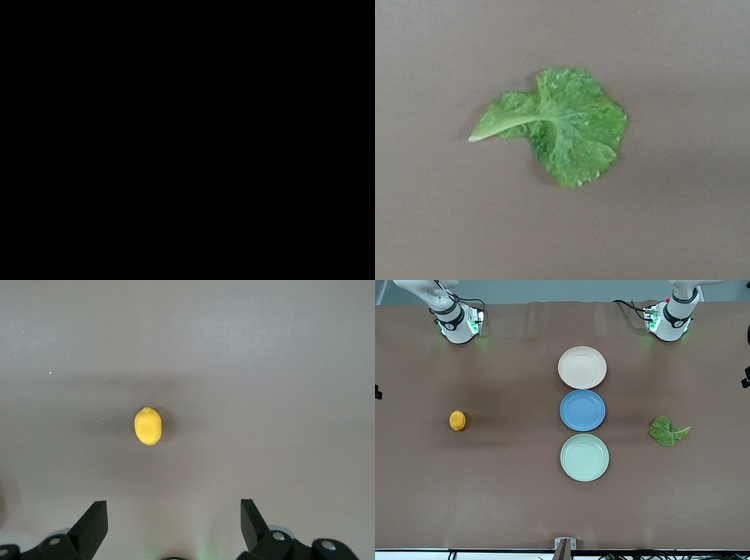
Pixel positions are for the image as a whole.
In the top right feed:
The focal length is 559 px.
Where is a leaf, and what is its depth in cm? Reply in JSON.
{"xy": [556, 125], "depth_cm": 60.8}
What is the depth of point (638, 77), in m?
0.628
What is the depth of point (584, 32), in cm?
61.8
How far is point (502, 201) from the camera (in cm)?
64.0
